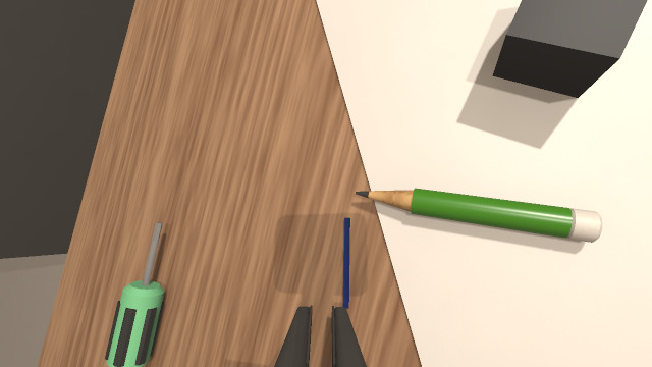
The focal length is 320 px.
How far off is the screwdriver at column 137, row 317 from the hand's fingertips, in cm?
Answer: 10.5 centimetres
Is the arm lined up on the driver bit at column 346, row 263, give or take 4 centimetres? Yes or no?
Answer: Yes
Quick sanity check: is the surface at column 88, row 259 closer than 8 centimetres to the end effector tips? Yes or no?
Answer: No
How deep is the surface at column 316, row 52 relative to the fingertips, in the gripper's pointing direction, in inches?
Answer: 3.0 inches
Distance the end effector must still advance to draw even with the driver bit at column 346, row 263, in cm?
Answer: 1.5 centimetres
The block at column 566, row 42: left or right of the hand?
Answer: Right
